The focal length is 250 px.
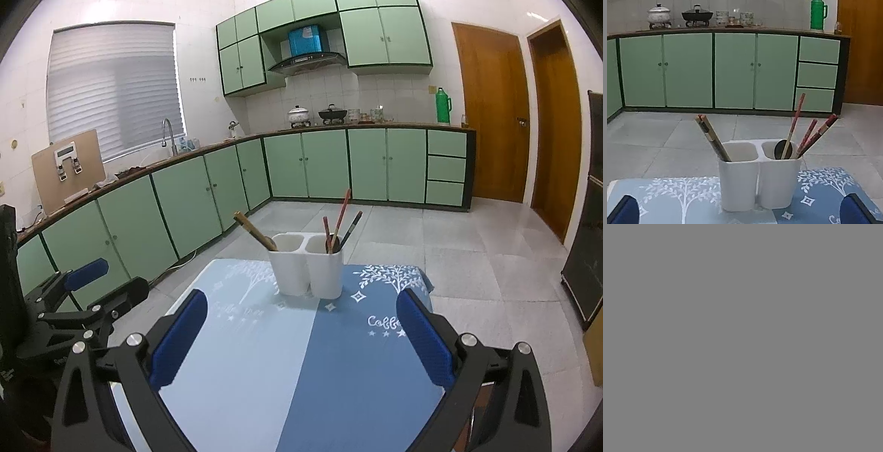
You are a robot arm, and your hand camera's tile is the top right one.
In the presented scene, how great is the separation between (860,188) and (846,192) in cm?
4.7

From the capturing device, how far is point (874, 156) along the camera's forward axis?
1.657 metres

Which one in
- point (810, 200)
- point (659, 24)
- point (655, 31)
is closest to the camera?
point (810, 200)

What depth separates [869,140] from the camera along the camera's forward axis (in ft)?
6.228

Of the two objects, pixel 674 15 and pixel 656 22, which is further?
pixel 674 15

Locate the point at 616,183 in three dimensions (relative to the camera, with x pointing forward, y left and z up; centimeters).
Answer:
(51.0, 29.8, -16.4)

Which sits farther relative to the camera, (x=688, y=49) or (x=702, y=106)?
(x=702, y=106)

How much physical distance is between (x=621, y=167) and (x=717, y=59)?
3.986ft

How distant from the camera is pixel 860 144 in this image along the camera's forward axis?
72.01 inches

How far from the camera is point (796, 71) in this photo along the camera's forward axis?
84.99 inches

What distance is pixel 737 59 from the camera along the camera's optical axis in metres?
2.148

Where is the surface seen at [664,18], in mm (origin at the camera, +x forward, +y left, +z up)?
(2233, 773, 913)

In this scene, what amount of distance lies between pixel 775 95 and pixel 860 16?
1.404m

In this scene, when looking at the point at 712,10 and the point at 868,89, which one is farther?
the point at 868,89

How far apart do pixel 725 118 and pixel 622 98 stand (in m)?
1.082

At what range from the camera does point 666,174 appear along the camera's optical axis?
4.594 ft

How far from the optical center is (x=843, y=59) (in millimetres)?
2093

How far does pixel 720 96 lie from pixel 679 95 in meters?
0.395

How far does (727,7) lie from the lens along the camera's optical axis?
248.4 centimetres

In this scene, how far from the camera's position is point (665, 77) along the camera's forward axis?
2223 mm

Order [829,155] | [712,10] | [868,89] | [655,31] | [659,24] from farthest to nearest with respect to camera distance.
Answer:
[868,89] → [712,10] → [659,24] → [655,31] → [829,155]

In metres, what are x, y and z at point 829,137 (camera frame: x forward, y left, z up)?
(1.921, -0.680, -0.201)

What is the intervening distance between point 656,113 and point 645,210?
1.979m
